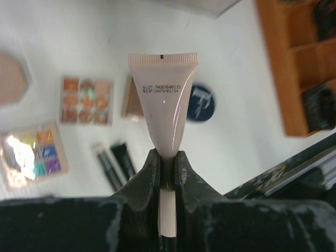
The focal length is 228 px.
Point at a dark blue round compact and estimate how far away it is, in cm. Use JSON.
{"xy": [200, 103], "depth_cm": 37.1}
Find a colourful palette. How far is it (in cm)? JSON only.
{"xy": [32, 155], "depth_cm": 29.0}
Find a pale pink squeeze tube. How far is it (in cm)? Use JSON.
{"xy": [163, 100], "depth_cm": 12.4}
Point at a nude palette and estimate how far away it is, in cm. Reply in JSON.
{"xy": [86, 100], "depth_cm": 31.7}
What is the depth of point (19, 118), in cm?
28.9
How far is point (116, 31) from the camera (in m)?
0.341
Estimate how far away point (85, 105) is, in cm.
31.7
